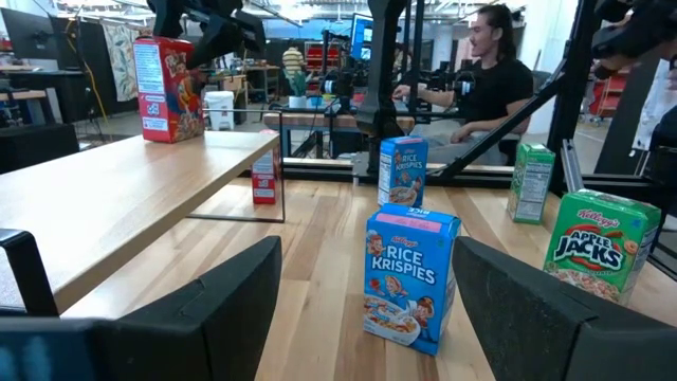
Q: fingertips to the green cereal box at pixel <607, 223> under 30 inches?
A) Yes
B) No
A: A) Yes
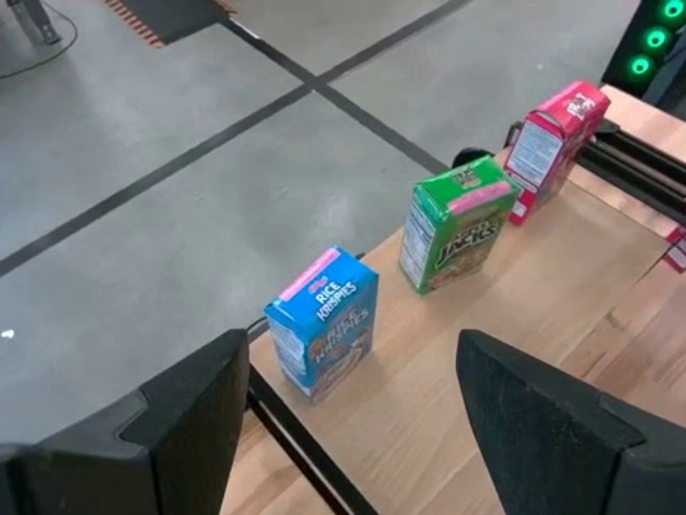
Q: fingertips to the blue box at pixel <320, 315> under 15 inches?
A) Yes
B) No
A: A) Yes
